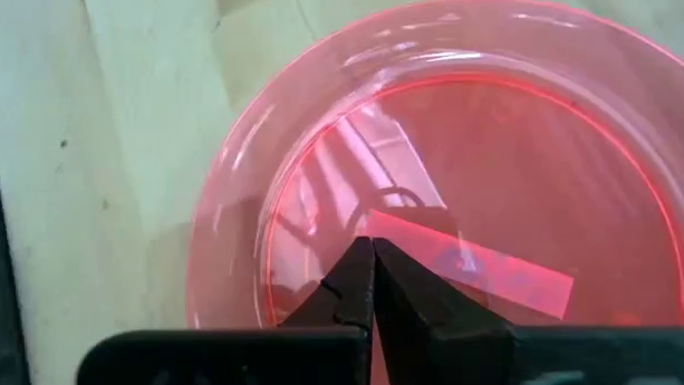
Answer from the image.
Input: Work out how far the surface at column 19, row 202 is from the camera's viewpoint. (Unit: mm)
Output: Roughly 122 millimeters.
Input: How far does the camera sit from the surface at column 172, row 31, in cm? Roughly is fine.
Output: Roughly 12 centimeters.
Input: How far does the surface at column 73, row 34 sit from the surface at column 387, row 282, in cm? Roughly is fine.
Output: Roughly 14 centimeters.
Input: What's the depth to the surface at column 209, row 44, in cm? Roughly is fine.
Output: Roughly 12 centimeters.
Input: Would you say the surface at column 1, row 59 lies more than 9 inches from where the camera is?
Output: No.
